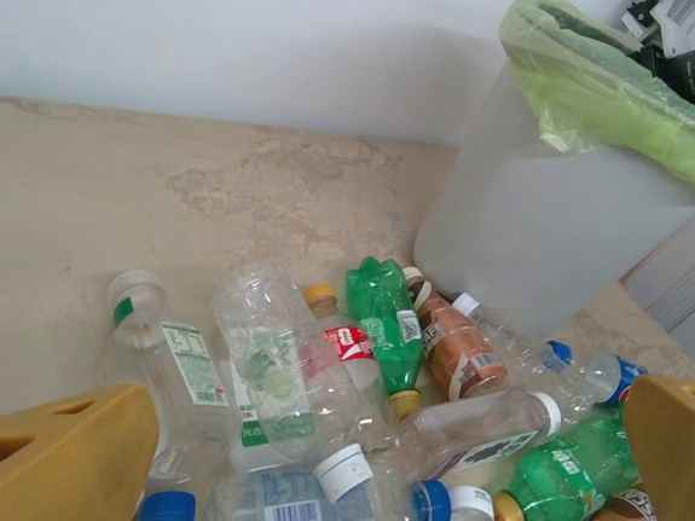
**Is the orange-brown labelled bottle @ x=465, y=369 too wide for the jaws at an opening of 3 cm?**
Yes

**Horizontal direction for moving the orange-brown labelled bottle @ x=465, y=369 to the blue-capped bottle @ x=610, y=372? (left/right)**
Right

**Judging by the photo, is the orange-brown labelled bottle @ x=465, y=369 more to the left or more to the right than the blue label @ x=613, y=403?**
Left

